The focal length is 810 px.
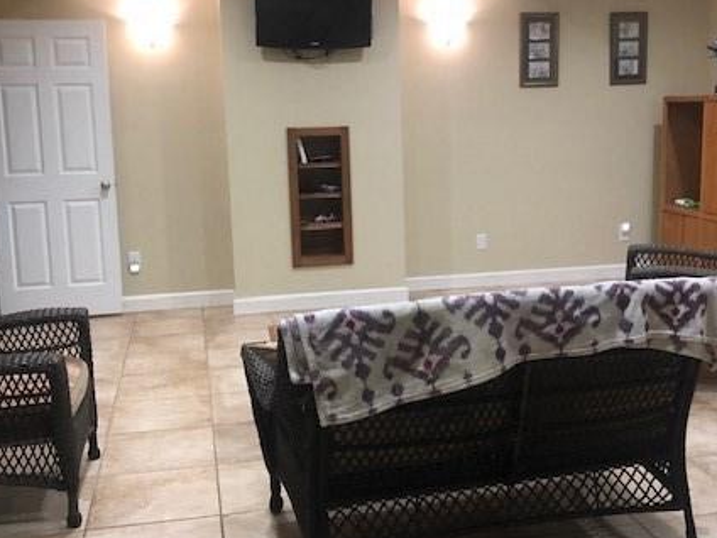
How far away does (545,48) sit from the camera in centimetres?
606

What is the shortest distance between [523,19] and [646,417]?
14.1 feet

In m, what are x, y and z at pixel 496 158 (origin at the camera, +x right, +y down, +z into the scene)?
(1.06, -0.85, 6.17)

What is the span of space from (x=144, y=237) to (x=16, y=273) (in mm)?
866

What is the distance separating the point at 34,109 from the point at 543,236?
12.5 ft

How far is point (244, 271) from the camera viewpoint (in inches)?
223

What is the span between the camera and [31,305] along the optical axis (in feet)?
18.7

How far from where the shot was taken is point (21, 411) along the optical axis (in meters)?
2.69

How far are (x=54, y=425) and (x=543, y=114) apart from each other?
455 cm

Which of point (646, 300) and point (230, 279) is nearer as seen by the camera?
point (646, 300)

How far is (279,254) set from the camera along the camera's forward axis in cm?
569

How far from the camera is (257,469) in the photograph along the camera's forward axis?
322 centimetres

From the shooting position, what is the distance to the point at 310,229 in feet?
18.8

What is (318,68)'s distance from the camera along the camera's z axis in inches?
215

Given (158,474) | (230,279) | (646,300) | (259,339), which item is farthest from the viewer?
(230,279)

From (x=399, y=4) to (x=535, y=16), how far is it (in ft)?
3.52

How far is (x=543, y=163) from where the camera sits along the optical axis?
20.5ft

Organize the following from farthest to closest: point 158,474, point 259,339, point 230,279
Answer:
point 230,279 > point 259,339 > point 158,474

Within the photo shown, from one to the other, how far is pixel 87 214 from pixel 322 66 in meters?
1.90

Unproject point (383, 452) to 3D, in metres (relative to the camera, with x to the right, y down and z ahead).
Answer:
(0.07, 0.49, 2.19)

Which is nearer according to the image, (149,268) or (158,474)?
(158,474)

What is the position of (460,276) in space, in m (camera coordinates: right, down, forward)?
(0.80, 0.06, 6.30)

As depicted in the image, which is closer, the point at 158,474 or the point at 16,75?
the point at 158,474
